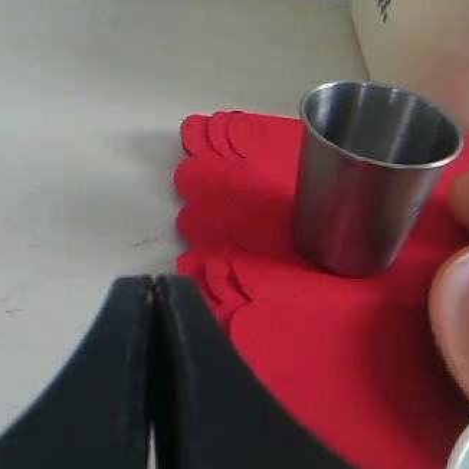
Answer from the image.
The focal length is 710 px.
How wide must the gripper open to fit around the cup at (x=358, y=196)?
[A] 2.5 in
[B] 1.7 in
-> A
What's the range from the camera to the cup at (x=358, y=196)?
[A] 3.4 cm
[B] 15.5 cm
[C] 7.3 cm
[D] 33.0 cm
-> D
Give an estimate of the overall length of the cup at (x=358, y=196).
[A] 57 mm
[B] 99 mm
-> B
